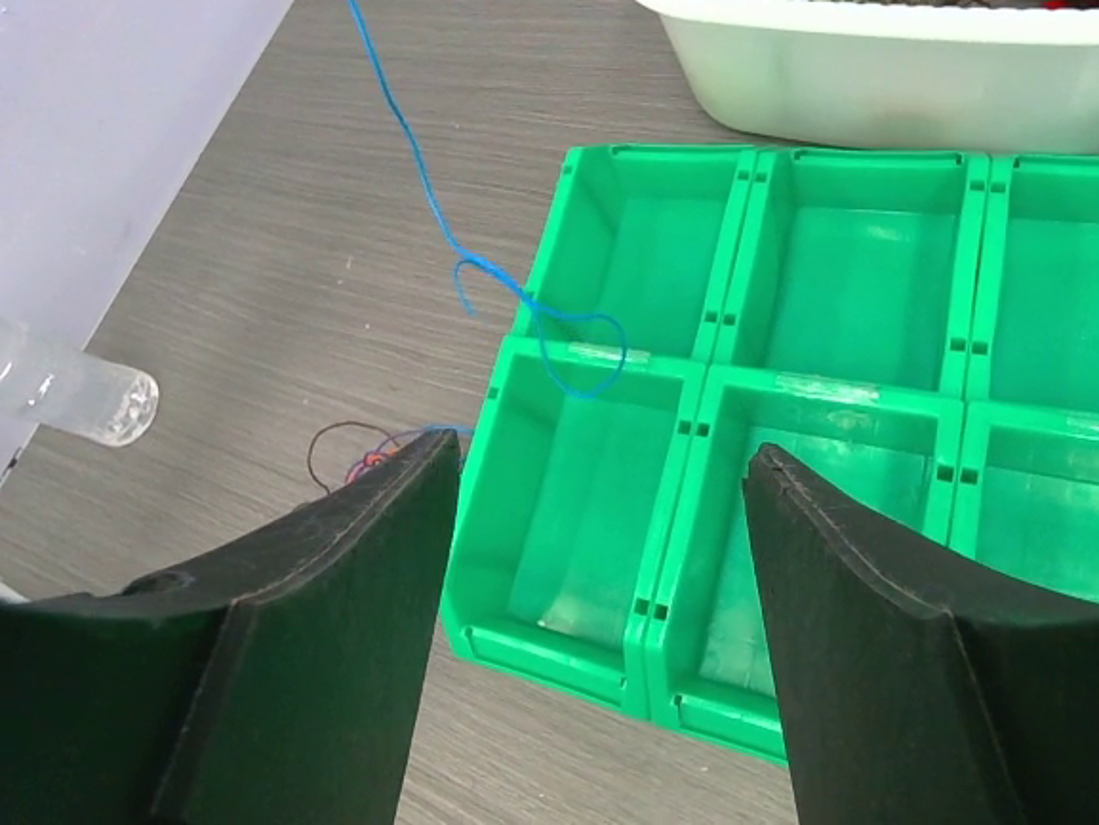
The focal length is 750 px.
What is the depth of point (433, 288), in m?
0.57
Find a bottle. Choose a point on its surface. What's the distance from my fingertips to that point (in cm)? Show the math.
Where the fingertips would meet: pixel (598, 457), depth ≈ 14.9 cm
Bottle: pixel (61, 387), depth ≈ 54.1 cm
Forward = object depth − fingertip depth = 54.1 − 14.9 = 39.2 cm
Right of the fingertips ≈ -40.1 cm
Down from the fingertips ≈ -0.3 cm
Distance = √(forward² + right² + down²) = √(39.2² + (-40.1)² + (-0.3)²) = 56.1 cm
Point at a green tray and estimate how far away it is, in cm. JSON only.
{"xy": [976, 338], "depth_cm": 34.9}
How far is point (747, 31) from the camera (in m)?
0.40
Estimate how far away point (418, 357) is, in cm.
54.5
